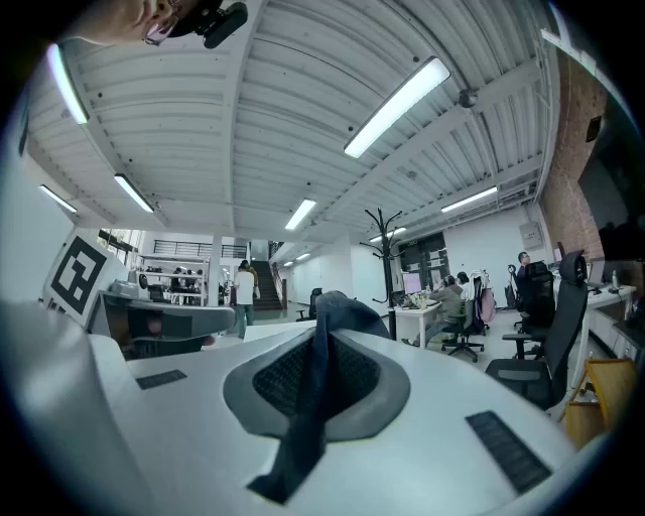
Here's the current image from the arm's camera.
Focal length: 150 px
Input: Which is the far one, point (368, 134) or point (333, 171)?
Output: Point (333, 171)
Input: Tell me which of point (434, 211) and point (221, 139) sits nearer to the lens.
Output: Point (221, 139)
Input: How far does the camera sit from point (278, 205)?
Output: Approximately 3.11 m
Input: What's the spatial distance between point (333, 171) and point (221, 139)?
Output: Approximately 1.64 m
